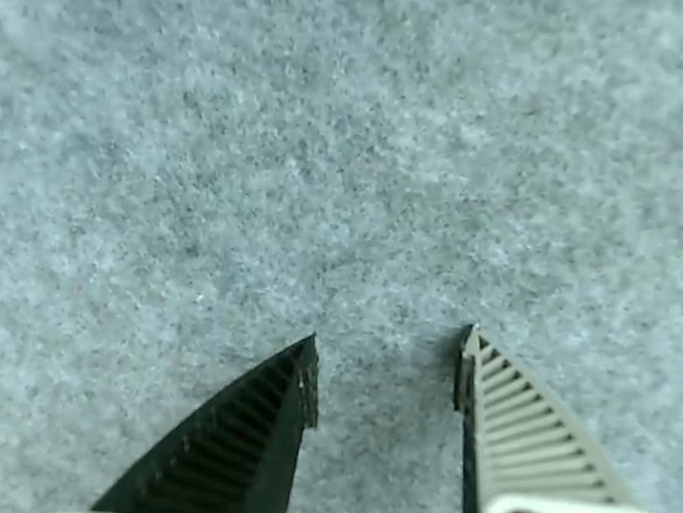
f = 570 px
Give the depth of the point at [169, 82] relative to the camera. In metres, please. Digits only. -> 0.129
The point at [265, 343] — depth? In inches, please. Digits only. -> 5.5
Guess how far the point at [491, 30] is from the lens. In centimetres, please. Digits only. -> 11.8
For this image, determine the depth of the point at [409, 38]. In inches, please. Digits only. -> 4.7
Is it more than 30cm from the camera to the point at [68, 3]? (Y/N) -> N
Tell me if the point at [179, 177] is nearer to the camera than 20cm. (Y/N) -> Y
